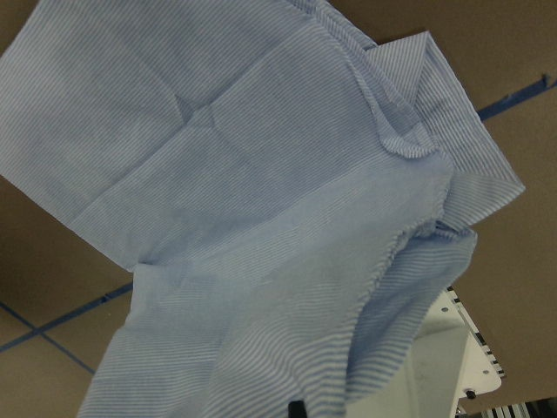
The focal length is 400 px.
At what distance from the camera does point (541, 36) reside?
0.893 feet

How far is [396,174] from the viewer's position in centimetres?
32.0

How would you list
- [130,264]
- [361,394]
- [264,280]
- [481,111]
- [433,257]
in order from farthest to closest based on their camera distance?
[130,264] > [264,280] > [481,111] > [433,257] > [361,394]

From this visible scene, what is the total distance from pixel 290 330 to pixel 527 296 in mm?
330

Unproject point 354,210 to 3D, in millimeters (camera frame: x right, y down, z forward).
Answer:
(60, 2, 323)

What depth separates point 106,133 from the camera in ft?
1.123

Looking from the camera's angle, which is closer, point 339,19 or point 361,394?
point 361,394

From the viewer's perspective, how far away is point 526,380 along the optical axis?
19.14 inches

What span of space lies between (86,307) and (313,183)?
0.356 meters

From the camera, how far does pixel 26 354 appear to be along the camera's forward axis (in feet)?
1.998

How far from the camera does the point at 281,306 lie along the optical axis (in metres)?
0.216

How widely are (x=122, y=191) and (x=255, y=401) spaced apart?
0.263 m

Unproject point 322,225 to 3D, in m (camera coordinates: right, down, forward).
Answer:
(0.037, 0.016, 0.345)

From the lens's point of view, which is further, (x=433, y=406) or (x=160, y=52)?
(x=433, y=406)

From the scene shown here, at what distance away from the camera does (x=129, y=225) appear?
1.352ft

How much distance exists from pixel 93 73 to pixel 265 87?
0.133m

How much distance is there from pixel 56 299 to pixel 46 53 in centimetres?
33.2

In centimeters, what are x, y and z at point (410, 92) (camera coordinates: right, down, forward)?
(9.8, -8.7, 30.3)

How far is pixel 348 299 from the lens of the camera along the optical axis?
0.648 feet

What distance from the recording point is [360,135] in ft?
1.066

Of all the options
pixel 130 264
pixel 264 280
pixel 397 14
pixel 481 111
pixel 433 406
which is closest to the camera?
pixel 397 14

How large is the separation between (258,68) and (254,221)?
14.6cm

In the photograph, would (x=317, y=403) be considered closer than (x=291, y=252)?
Yes
